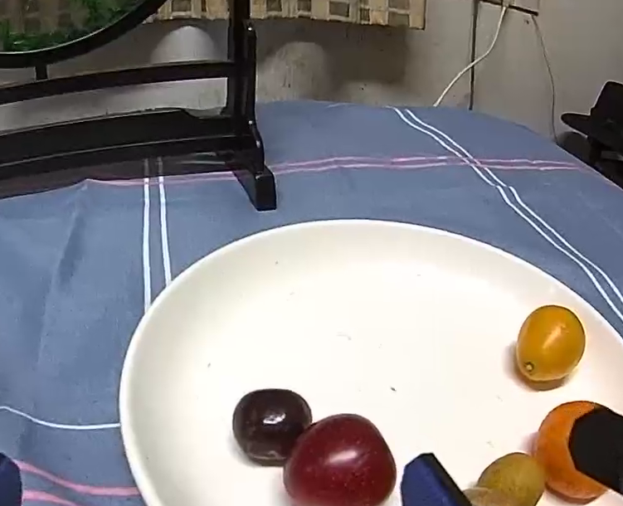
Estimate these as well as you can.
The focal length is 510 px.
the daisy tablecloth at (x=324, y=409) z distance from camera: Not in view.
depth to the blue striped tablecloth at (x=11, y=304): 262 millimetres.
